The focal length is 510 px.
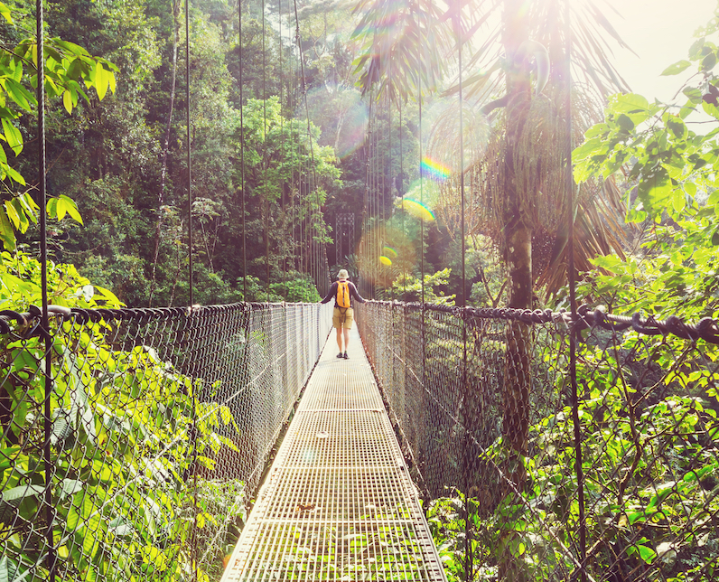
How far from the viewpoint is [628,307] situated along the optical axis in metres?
1.74

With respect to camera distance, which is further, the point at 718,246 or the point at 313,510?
the point at 313,510

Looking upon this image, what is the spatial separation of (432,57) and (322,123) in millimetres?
27980

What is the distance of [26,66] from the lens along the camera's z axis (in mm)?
1064

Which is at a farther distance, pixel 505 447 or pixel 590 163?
pixel 505 447

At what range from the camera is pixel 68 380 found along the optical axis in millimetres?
911

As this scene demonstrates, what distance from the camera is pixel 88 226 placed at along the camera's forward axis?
457 inches

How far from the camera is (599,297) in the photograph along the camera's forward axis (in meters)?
1.97

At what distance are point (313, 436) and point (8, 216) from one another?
7.33 feet

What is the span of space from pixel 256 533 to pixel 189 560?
47 centimetres

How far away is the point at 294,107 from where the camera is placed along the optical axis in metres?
25.7

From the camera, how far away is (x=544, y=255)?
13.8 feet

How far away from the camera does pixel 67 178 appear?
11.8m

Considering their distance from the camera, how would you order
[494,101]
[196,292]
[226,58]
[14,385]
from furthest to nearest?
1. [226,58]
2. [196,292]
3. [494,101]
4. [14,385]

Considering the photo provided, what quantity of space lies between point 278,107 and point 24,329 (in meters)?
19.7

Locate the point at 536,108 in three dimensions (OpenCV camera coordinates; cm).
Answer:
(109, -113, 322)

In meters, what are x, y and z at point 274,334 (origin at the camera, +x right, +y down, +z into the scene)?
(-0.54, 0.28, 3.20)

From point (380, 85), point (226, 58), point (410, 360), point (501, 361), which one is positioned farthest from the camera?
point (226, 58)

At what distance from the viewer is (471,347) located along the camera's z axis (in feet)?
5.94

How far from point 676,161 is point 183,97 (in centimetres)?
1542

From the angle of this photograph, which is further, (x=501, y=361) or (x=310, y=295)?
(x=310, y=295)

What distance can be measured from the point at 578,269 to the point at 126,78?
40.0ft

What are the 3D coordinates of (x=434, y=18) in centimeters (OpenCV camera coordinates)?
(58, -209, 397)
